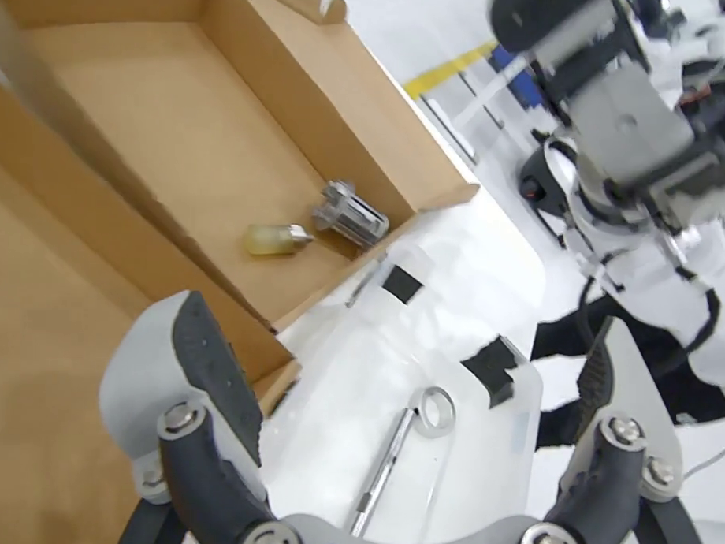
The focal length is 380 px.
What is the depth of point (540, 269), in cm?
70.2
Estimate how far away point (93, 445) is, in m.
0.203
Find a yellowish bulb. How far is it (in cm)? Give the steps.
Position in the image: (275, 240)
Opposite edges: (243, 241), (313, 239)
Size in the image = sqrt((313 - 243)^2 + (241 - 239)^2) = 70 px
Actual size ≈ 6.0 cm
Distance from the camera = focal length * actual size / size in the image = 380 * 6.0 / 70 = 32.6 cm
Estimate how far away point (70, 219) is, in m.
0.230
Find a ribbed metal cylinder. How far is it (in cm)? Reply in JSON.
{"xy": [349, 213], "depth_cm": 35.8}
